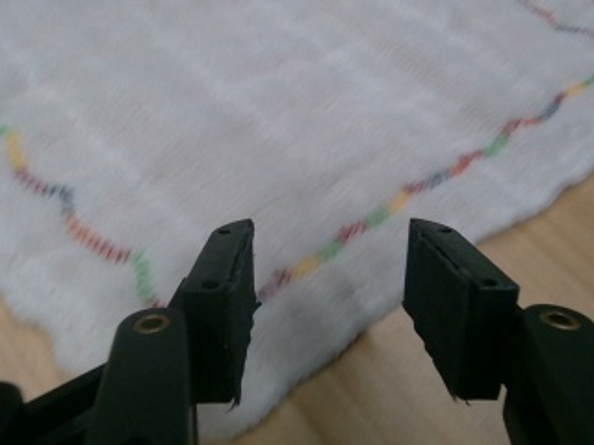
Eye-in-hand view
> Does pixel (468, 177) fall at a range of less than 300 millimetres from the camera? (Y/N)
Y.
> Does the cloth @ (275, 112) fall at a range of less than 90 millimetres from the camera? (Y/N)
N.
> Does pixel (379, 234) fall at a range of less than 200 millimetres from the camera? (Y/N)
Y.
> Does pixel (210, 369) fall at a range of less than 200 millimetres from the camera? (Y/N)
Y.
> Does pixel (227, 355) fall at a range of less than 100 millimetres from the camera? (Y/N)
Y.
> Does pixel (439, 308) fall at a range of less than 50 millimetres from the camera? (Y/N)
N.
